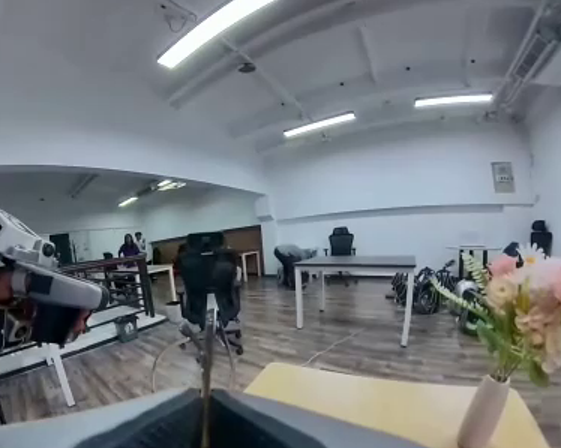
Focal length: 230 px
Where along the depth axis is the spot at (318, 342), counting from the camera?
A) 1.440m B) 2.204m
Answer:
B) 2.204m
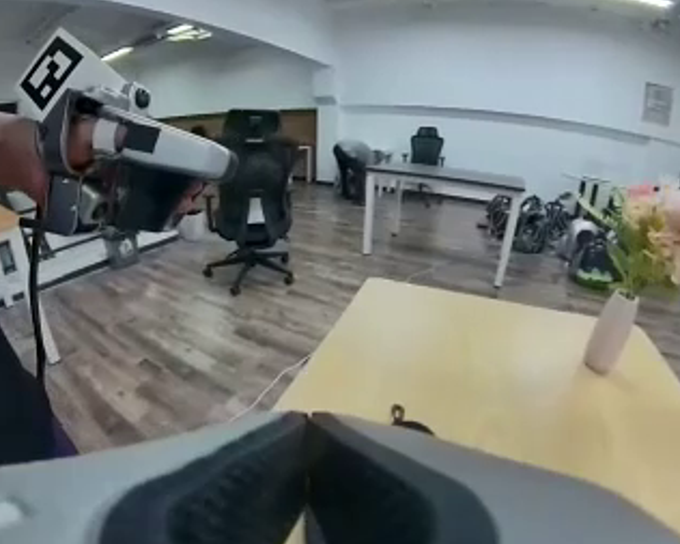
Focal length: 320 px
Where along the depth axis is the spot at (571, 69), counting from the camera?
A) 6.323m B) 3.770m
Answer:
B) 3.770m
